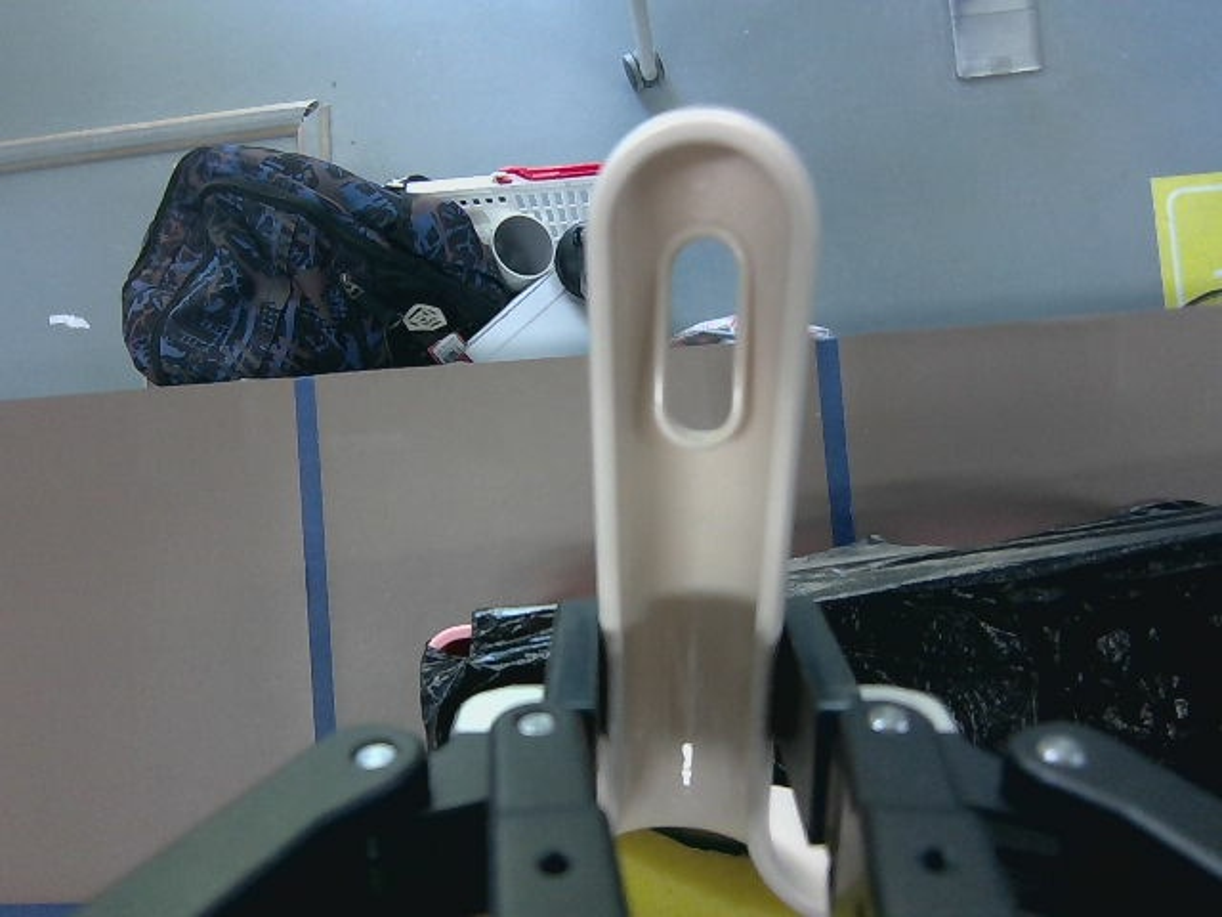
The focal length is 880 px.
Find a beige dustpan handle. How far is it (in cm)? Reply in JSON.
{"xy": [694, 505], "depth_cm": 14.7}
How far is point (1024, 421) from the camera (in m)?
0.381
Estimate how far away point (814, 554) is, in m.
0.370
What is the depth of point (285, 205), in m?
0.965
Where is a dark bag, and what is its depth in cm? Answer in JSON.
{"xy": [281, 266], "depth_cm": 99.7}
